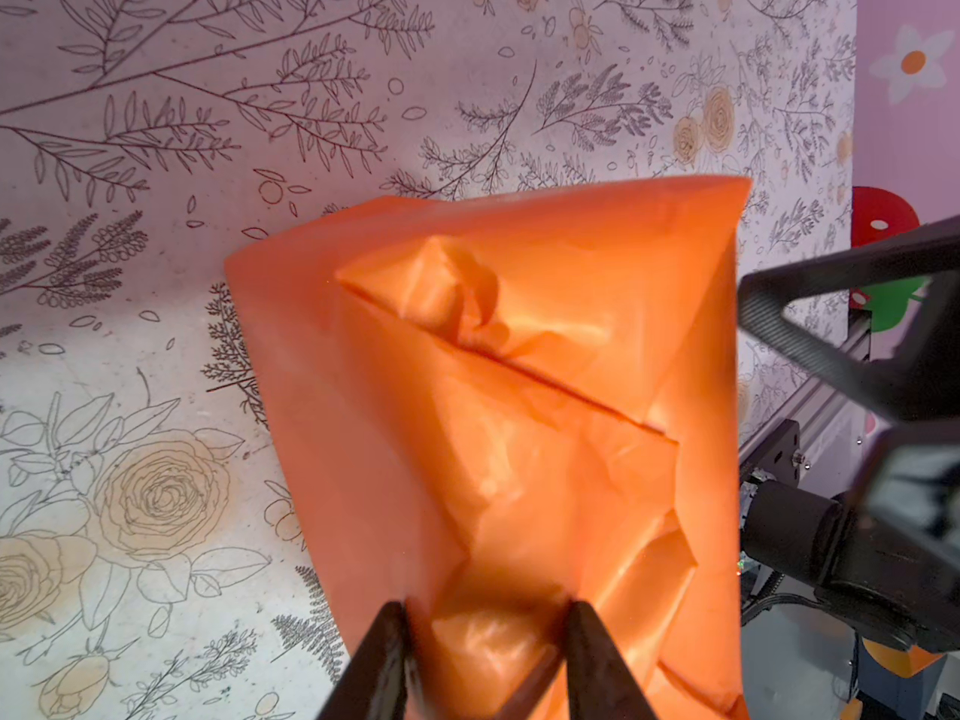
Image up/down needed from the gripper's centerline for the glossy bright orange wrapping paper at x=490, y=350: Up.
